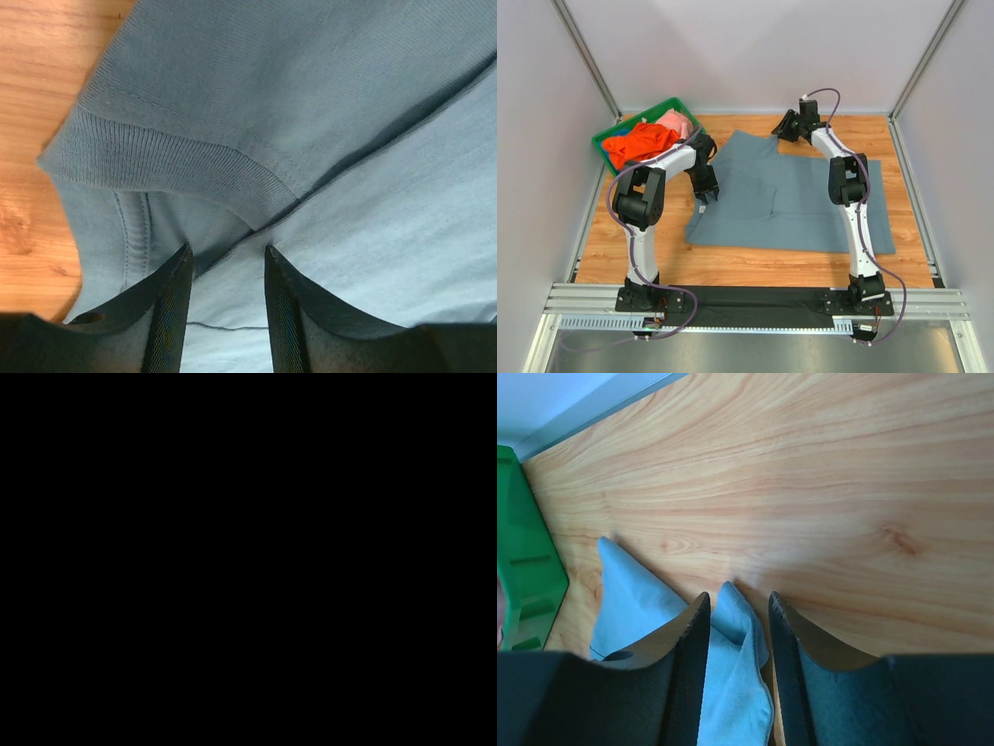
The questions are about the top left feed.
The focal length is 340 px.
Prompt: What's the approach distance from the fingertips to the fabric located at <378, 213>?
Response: About 5 millimeters.

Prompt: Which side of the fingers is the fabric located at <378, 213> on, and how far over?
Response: 62 millimeters to the right.

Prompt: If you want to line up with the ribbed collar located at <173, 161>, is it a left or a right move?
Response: Left.

